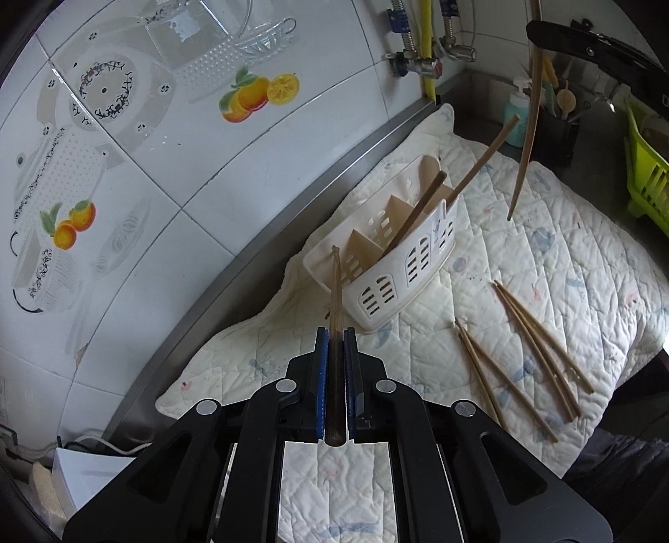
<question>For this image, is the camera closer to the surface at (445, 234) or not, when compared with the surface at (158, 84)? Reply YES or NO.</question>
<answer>NO</answer>
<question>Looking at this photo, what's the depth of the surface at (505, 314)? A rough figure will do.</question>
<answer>approx. 29 centimetres</answer>
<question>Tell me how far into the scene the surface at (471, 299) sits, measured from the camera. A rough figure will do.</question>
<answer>approx. 32 centimetres</answer>
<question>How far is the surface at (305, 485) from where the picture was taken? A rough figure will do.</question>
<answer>approx. 26 centimetres</answer>
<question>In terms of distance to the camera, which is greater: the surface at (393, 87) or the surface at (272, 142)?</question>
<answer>the surface at (393, 87)</answer>
